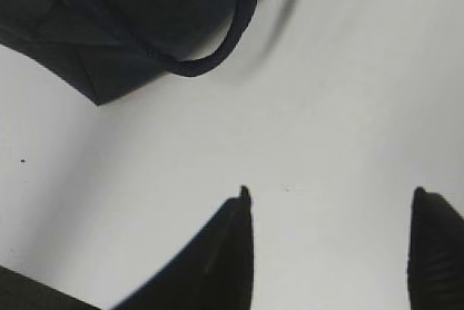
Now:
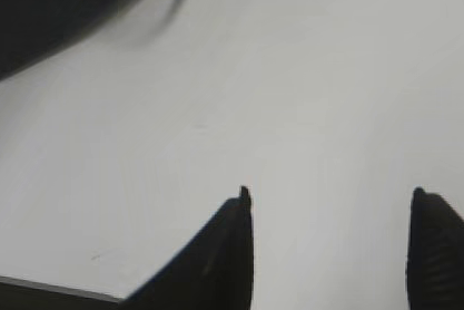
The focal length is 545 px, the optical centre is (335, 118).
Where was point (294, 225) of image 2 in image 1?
out of view
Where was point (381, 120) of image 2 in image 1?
hidden
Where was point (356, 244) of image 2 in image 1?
out of view
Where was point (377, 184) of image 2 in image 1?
hidden
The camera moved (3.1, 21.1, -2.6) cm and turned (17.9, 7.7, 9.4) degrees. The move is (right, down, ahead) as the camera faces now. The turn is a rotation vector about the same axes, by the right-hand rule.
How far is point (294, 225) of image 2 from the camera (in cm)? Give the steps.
In image 1: out of view, so can't triangulate
Depth ≈ 39.5 cm
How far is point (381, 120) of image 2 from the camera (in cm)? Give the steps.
In image 1: hidden, so can't triangulate
Depth ≈ 44.9 cm
